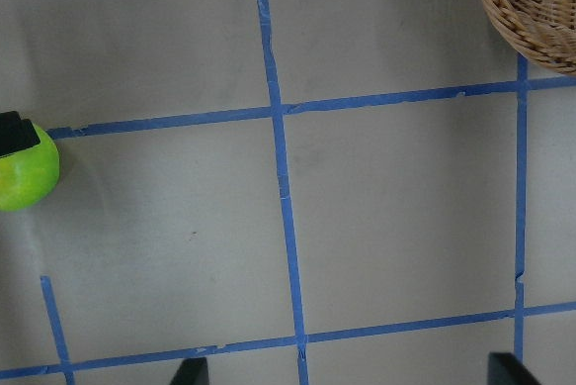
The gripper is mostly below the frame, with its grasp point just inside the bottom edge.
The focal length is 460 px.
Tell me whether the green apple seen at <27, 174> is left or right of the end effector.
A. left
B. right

A

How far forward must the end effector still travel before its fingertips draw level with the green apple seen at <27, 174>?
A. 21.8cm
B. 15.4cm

A

